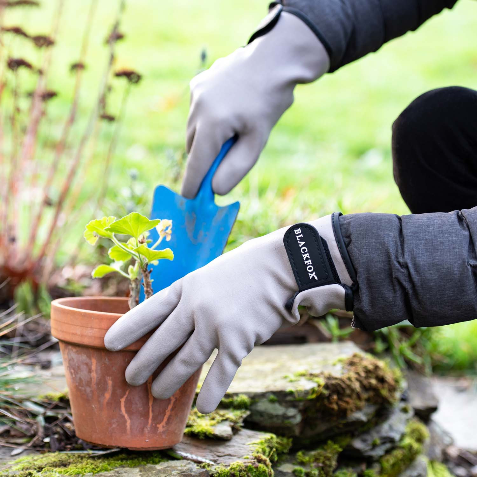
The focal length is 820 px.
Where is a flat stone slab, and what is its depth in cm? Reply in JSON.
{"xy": [293, 388], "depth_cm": 84.7}
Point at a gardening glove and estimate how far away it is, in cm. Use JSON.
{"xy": [236, 307], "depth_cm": 66.6}
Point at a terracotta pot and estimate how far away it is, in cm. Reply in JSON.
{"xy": [108, 382], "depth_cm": 70.3}
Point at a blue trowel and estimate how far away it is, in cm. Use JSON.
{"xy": [192, 227], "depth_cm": 83.7}
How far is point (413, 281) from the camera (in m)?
0.65
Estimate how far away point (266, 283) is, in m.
0.67
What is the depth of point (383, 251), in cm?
65.6
